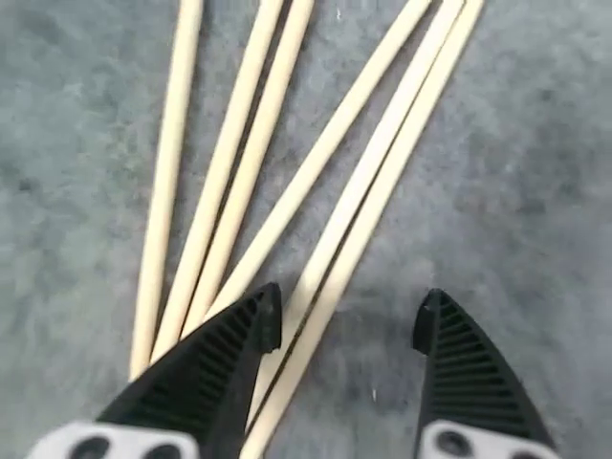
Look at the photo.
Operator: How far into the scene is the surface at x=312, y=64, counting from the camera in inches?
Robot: About 5.0 in from the camera.
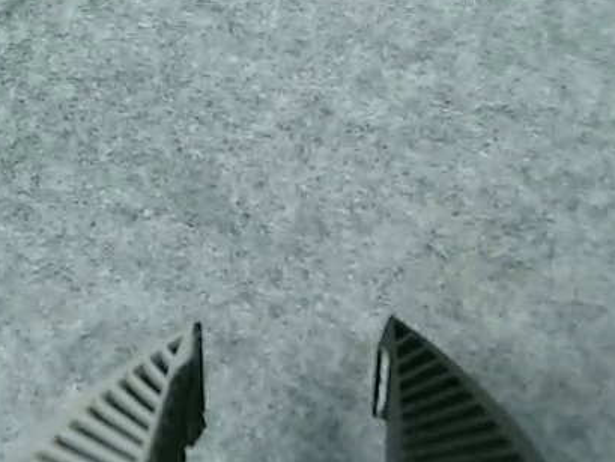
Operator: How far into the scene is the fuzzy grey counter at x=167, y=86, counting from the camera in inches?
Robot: About 8.7 in from the camera.
